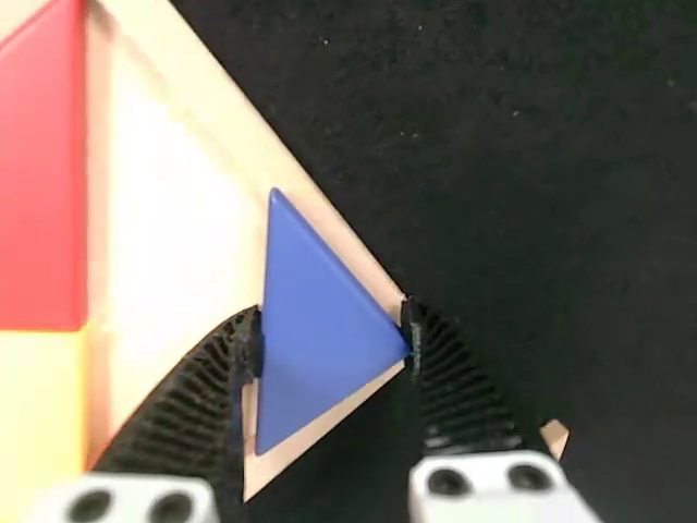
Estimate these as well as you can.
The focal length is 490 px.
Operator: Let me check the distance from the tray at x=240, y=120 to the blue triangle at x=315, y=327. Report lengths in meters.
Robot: ~0.054 m
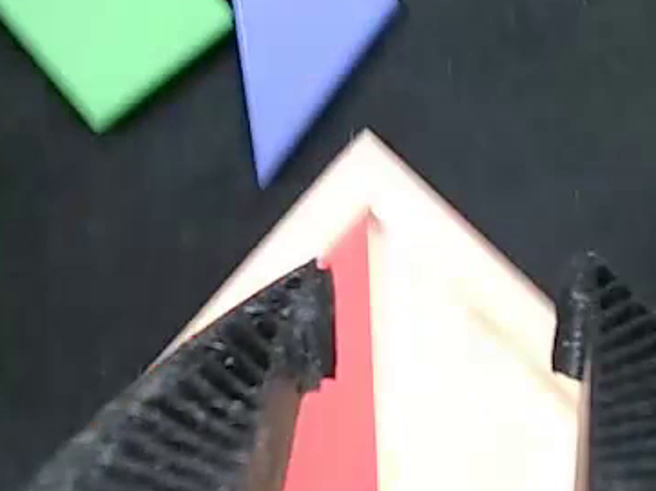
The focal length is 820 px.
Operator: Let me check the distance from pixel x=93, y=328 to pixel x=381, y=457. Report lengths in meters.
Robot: ~0.071 m
